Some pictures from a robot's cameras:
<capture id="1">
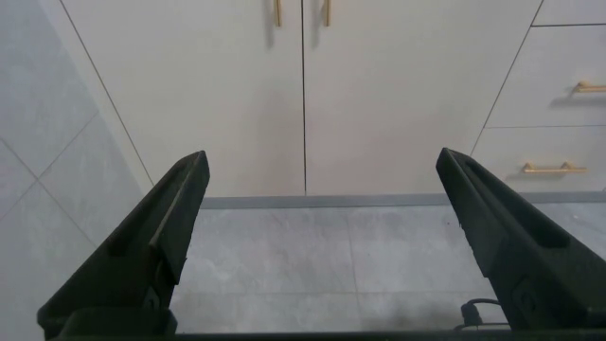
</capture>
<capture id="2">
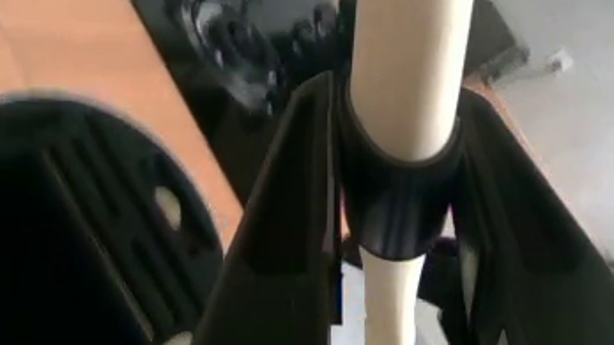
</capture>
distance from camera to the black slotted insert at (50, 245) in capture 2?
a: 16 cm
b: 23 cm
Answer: b
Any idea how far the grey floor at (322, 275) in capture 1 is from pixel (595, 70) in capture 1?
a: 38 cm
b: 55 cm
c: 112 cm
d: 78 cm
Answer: d
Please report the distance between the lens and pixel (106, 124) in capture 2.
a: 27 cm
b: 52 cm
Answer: a
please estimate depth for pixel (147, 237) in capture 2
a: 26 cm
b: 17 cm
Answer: a
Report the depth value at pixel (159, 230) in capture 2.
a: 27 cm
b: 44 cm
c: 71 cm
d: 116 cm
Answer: a
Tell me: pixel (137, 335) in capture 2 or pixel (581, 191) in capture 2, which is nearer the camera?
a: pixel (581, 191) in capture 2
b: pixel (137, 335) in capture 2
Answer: b
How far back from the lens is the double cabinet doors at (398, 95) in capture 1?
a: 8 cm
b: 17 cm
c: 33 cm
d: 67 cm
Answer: d
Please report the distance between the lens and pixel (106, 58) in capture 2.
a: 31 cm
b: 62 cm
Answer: b
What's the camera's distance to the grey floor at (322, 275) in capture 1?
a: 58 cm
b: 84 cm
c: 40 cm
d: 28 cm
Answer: b
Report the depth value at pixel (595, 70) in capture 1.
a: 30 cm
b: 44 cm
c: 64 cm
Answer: c
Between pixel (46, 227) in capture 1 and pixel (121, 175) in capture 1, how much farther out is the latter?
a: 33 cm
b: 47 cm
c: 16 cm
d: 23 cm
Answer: d
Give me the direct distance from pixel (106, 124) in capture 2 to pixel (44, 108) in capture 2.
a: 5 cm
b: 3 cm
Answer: b
